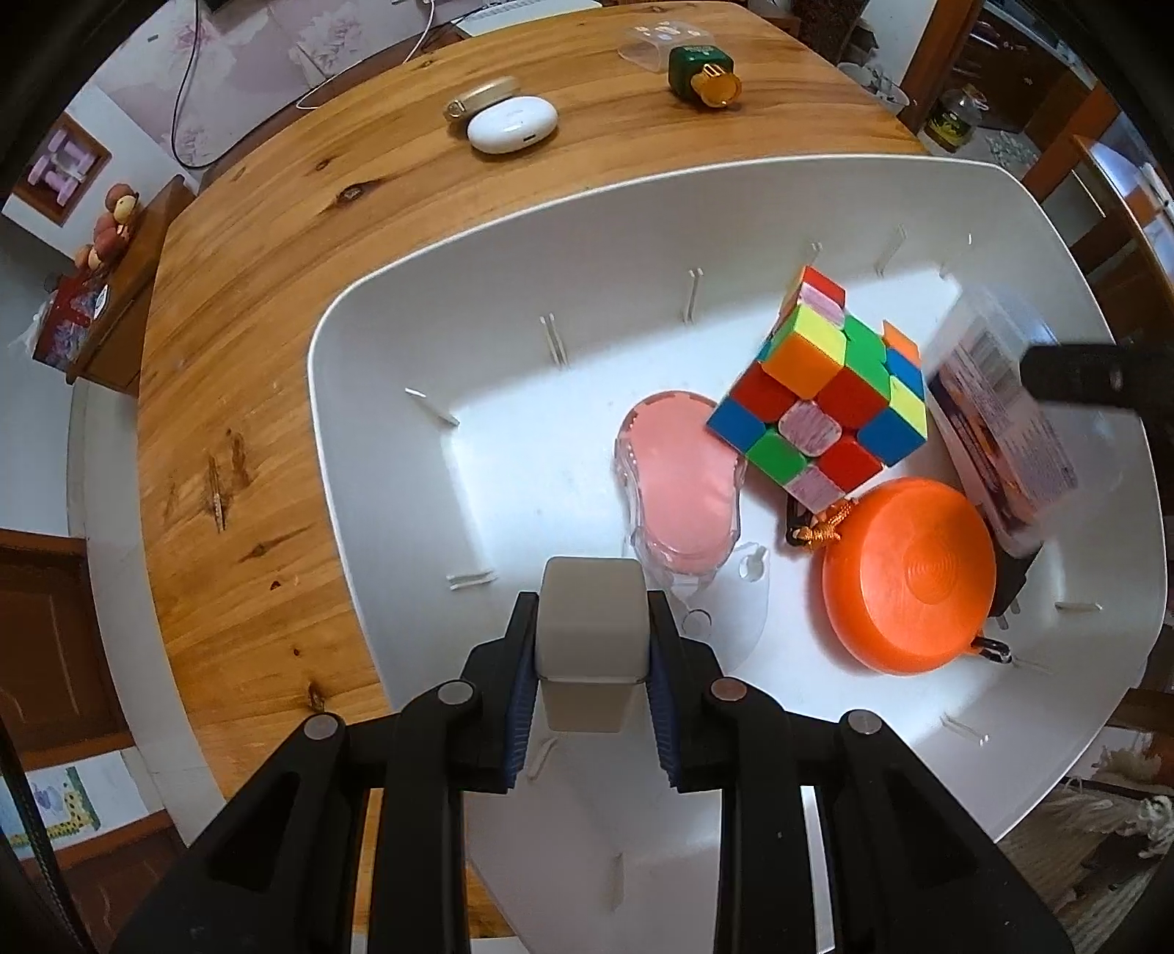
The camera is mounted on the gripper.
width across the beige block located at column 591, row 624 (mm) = 25
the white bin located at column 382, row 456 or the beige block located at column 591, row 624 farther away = white bin
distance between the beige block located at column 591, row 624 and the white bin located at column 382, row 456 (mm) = 79
